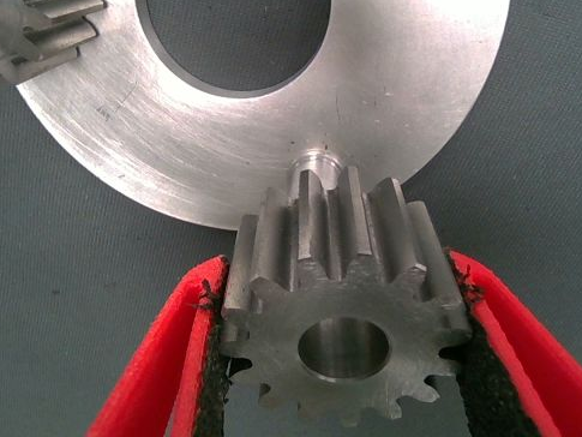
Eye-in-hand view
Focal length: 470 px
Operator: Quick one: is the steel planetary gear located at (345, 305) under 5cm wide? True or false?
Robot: true
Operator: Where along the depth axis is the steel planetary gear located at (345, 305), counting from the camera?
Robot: 73mm
